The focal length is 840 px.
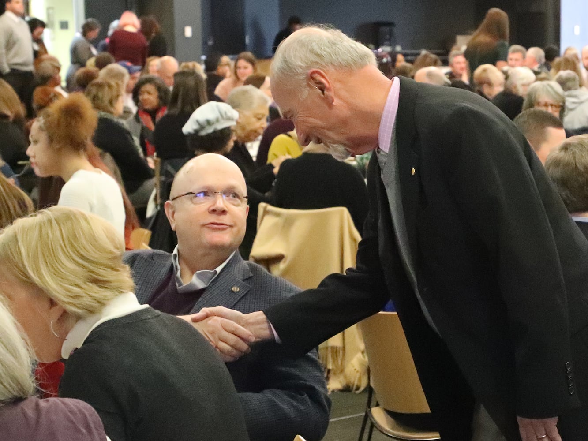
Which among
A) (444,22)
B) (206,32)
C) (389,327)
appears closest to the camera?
(389,327)

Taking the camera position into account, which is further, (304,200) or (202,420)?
(304,200)

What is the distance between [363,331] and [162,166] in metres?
2.72

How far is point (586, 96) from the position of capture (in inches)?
256

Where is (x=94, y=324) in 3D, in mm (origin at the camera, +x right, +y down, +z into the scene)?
(-395, 205, 1656)

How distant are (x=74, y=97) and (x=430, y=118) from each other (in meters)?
2.42

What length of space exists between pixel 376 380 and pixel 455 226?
1.43m

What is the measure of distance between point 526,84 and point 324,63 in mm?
5322

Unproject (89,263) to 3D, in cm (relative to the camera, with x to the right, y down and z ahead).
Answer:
(-41, 9, 167)

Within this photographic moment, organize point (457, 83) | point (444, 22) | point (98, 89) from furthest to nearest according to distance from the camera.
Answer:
point (444, 22) > point (457, 83) > point (98, 89)

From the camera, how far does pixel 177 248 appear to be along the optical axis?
256 cm

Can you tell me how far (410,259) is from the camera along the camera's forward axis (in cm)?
176

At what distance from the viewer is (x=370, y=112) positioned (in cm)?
174

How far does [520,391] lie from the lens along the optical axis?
1.61 m

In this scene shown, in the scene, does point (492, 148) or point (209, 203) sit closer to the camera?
point (492, 148)

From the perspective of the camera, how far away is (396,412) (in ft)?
9.77

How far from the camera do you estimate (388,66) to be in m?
6.64

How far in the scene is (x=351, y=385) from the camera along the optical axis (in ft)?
14.4

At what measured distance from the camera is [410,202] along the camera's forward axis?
1704mm

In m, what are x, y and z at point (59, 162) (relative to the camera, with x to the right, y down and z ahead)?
(-1.03, -0.25, 3.67)

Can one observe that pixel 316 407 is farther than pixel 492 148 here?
Yes

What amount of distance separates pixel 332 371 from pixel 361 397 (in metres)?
0.21

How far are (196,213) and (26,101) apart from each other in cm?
645
